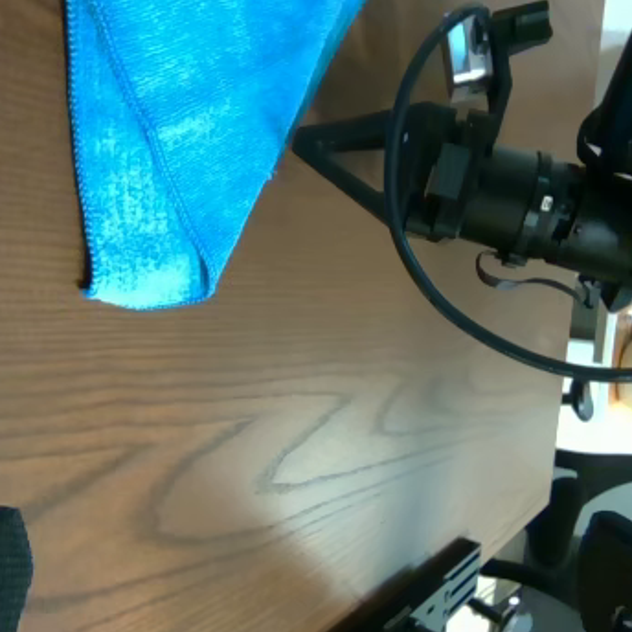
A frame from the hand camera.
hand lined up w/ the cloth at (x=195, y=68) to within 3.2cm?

No.

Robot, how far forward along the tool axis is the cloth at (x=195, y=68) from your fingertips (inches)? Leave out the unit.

9.7

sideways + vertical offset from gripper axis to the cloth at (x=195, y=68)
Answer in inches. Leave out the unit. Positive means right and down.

(-1.9, -2.3)

